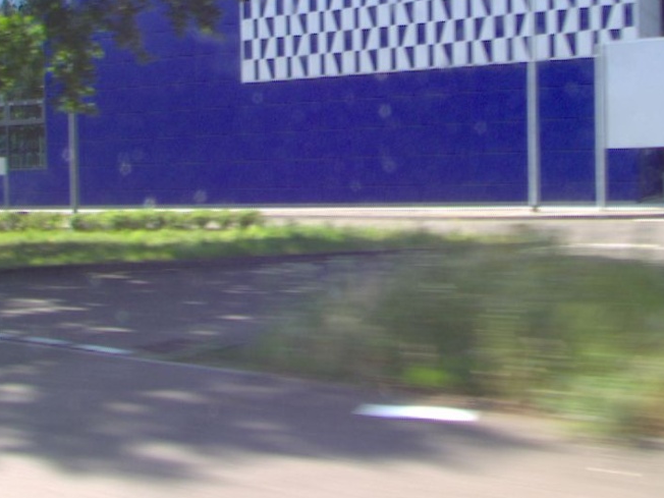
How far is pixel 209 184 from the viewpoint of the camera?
3976 cm

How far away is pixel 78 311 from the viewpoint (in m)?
10.0

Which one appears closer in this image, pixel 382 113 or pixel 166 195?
pixel 382 113

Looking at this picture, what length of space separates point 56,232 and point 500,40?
56.5ft

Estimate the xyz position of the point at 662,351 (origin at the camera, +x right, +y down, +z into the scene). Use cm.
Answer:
(183, 54, 564)

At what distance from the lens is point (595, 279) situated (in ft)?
21.6

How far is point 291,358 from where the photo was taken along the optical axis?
22.9 ft

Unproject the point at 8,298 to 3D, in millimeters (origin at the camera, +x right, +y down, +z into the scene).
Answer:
(-3619, 537, 11100)

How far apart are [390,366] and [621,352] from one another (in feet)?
4.88

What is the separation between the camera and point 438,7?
3490 cm

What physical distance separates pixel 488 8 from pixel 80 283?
962 inches

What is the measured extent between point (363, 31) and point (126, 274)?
23824mm

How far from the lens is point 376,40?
36.0 meters

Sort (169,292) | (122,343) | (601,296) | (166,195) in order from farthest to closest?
(166,195)
(169,292)
(122,343)
(601,296)

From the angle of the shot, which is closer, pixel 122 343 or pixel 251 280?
pixel 122 343

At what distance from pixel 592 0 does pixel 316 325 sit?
90.9 ft

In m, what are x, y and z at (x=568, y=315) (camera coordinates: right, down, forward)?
(1.38, 0.37, 5.91)

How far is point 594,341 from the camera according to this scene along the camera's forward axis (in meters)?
5.62

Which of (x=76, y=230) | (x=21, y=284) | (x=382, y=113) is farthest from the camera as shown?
(x=382, y=113)

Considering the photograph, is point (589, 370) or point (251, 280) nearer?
point (589, 370)

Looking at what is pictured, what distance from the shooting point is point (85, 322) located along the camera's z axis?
928 centimetres

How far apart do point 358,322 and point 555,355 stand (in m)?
1.58

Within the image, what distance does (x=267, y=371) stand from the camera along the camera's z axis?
22.8 feet
